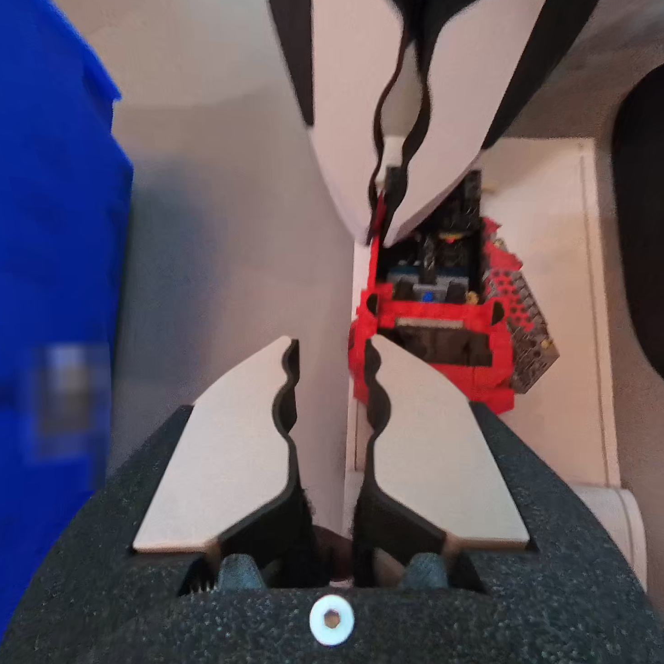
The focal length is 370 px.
Along the viewing direction, how far away is the booklet near (557, 425)?
(A) 6.5 cm
(B) 10.6 cm
(C) 17.2 cm
C
Along the viewing direction, how far away is the model near (430, 312)?
(A) 32.9 cm
(B) 17.3 cm
(C) 62.7 cm
(D) 119.5 cm
B
Along the viewing direction, how far away is the surface at (562, 501)?
(A) 24.2 cm
(B) 12.7 cm
(C) 6.6 cm
(D) 46.3 cm
C
Along the viewing direction, how far away is the surface at (369, 601)?
(A) 3.1 cm
(B) 2.0 cm
(C) 7.4 cm
(D) 4.8 cm
D
Along the viewing direction, how far away is the surface at (456, 277)?
(A) 18.6 cm
(B) 39.3 cm
(C) 174.8 cm
(D) 82.9 cm
A
Along the viewing direction, how far away is the surface at (305, 357)?
(A) 38.4 cm
(B) 18.9 cm
(C) 9.3 cm
B
Please determine how far apart the model near (430, 312) and the booklet near (557, 425) are.
(A) 8.3 cm
(B) 15.0 cm
(C) 4.6 cm
(D) 27.3 cm
A
I'm checking: the surface at (361, 453) further than 11 cm from the camera?
(A) No
(B) Yes
B
